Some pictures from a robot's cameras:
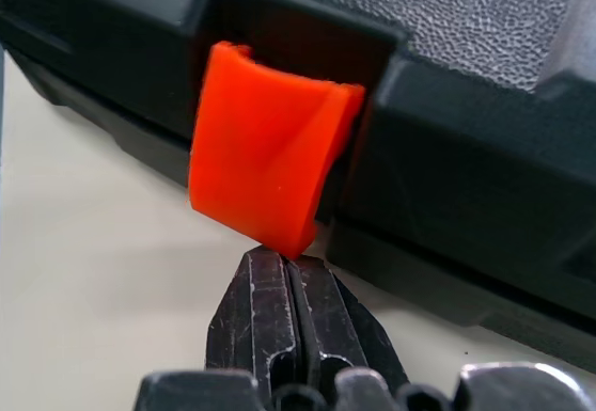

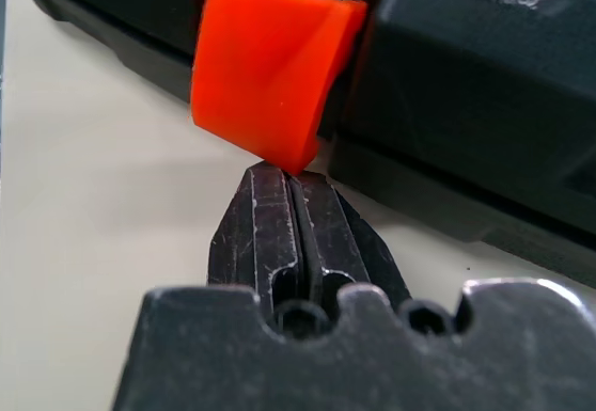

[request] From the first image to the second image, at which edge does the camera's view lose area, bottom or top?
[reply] top
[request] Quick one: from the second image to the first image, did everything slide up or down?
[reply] down
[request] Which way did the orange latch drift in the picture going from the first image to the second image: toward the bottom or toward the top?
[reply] toward the top
